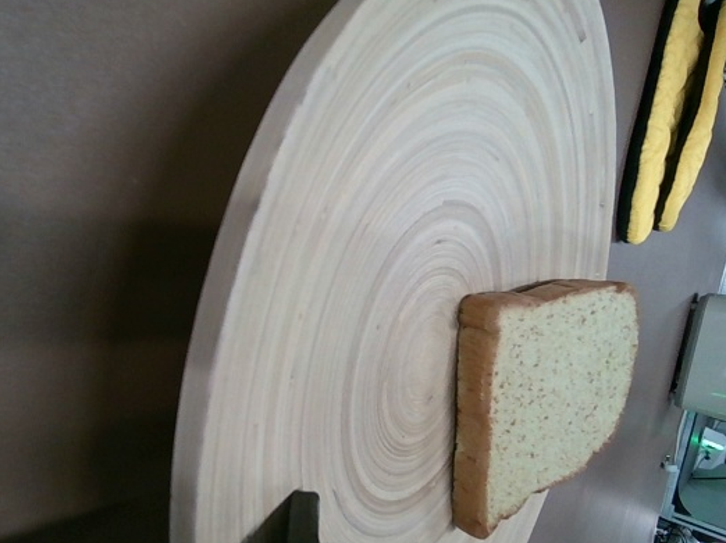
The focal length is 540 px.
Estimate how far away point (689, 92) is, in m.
0.510
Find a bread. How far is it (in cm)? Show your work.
Pixel: (550, 397)
Edge pixels: (541, 490), (549, 281)
Span in pixels = √((549 - 541)² + (490 - 281)²) = 209 px
Physical span ≈ 10.6 cm
Distance = focal length × physical span / span in pixels = 540 × 10.6 / 209 = 27.4 cm
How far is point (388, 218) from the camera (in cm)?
16.8
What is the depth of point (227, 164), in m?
0.140
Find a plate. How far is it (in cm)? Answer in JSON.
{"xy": [409, 232], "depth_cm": 18.2}
